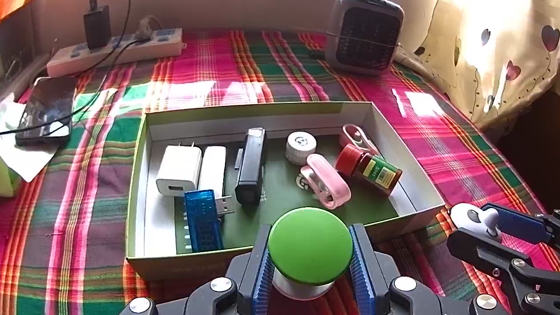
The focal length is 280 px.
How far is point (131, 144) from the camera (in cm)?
23.3
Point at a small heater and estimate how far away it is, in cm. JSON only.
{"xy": [365, 24], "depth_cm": 38.0}
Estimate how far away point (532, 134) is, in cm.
73.9
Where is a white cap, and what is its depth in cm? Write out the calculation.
Position in the image: (301, 145)
Opposite edges: (296, 164), (304, 132)
Size in pixels = √((304 - 296)² + (164 - 132)²) = 33 px
Actual size ≈ 3.2 cm
Distance from the camera = focal length × actual size / size in pixels = 280 × 3.2 / 33 = 27.2 cm
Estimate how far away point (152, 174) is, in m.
0.214
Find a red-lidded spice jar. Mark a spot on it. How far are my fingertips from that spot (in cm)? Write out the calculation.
Where the fingertips would meet: pixel (309, 232), depth ≈ 13.1 cm
Red-lidded spice jar: pixel (355, 162), depth ≈ 23.9 cm
Forward = object depth - fingertip depth = 23.9 - 13.1 = 10.8 cm
Right of the fingertips ≈ 4.1 cm
Down from the fingertips ≈ -3.3 cm
Total distance = √(forward² + right² + down²) = √(10.8² + 4.1² + (-3.3)²) = 12.0 cm
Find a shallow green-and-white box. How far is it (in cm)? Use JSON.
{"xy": [153, 233], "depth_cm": 17.7}
